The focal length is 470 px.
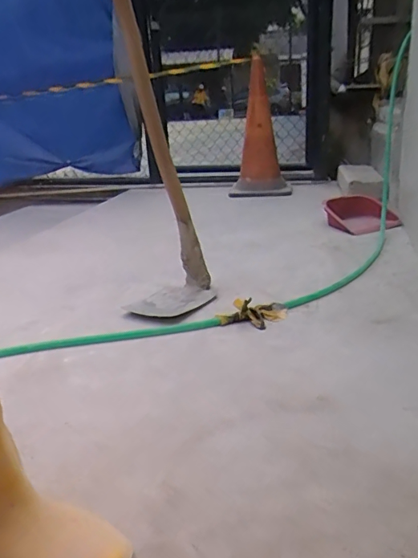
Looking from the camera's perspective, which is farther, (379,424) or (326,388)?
(326,388)

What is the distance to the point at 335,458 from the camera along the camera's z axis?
63.2 centimetres

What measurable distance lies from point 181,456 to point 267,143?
2.29m

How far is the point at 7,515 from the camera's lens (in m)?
0.49

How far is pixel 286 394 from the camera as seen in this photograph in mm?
796

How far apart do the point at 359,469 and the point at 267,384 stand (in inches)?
9.98

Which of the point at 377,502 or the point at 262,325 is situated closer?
the point at 377,502

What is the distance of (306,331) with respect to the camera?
1.02 m

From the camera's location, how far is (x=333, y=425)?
703 millimetres

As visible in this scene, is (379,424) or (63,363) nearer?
(379,424)

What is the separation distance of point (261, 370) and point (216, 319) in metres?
0.23

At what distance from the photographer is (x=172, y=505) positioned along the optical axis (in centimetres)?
58.0

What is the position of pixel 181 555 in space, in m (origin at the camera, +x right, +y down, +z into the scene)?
(-0.031, 0.314, 0.513)

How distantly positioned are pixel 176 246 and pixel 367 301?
1687mm

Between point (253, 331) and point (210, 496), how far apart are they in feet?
1.63

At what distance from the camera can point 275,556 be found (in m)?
0.50

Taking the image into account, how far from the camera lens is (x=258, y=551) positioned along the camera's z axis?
508mm

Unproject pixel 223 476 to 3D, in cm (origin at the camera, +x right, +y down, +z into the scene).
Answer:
(2.0, 26.8, 61.5)

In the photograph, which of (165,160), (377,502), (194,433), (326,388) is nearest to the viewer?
(377,502)

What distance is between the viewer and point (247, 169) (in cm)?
282.3

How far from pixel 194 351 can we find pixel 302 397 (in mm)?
274

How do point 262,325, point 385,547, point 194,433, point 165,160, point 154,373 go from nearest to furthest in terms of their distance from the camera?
point 385,547 → point 194,433 → point 154,373 → point 262,325 → point 165,160

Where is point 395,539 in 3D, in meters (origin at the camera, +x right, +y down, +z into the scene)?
(0.214, 0.301, 0.508)
